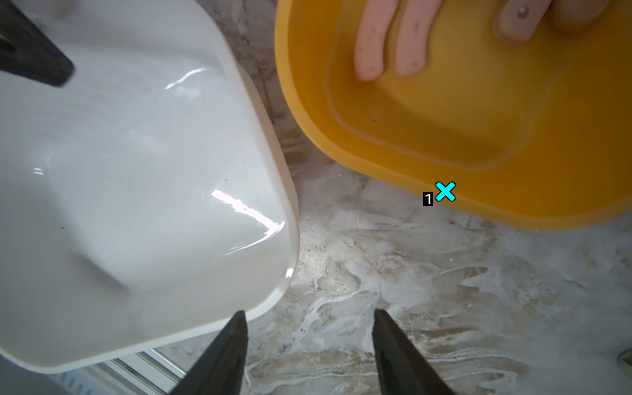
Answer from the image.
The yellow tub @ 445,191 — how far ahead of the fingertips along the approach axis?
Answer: The remaining forward travel before the fingers are even with the yellow tub @ 445,191 is 2.4 centimetres.
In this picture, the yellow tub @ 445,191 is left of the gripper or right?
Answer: Relative to the gripper, the yellow tub @ 445,191 is on the right.
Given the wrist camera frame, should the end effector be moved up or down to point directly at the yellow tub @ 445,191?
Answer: In the camera picture, the vertical way to aim at the yellow tub @ 445,191 is up.
